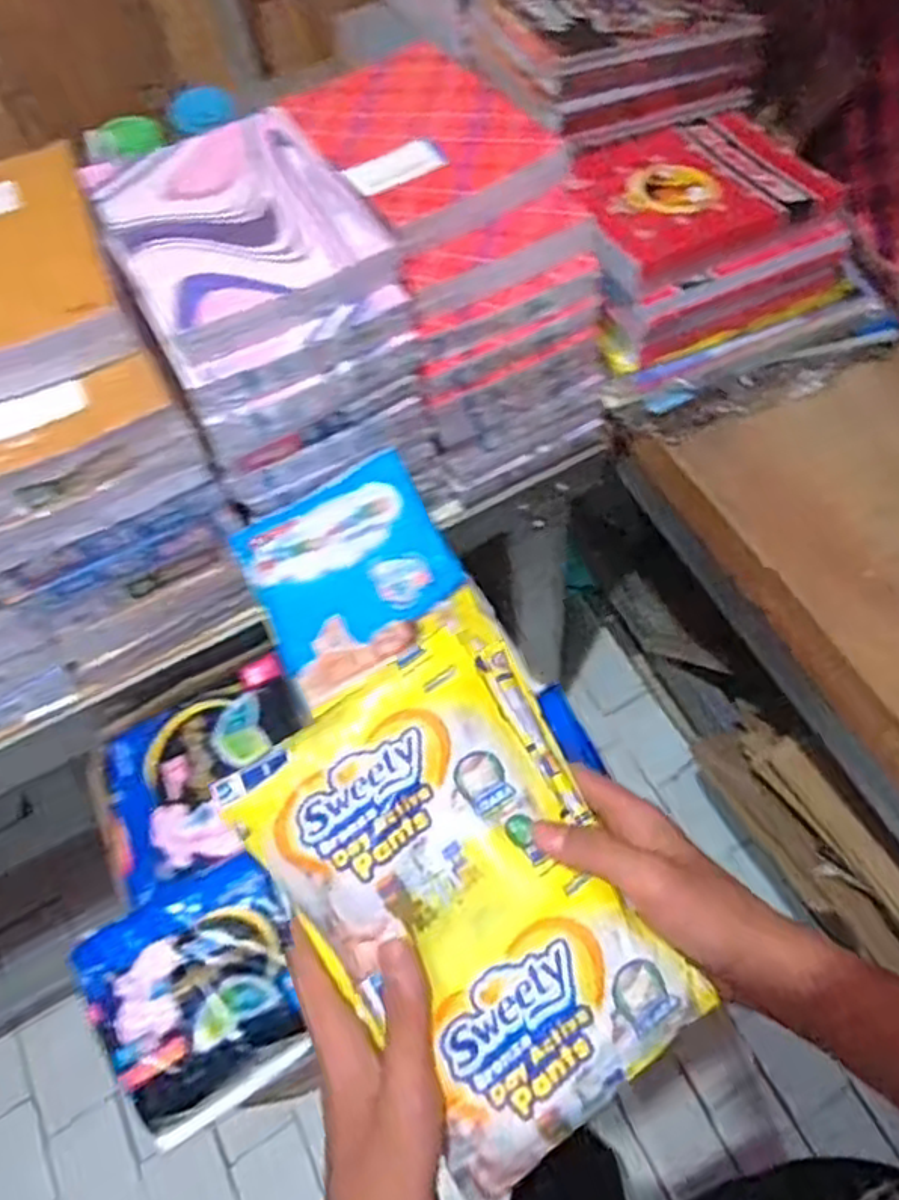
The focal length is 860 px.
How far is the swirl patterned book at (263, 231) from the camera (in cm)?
62.9
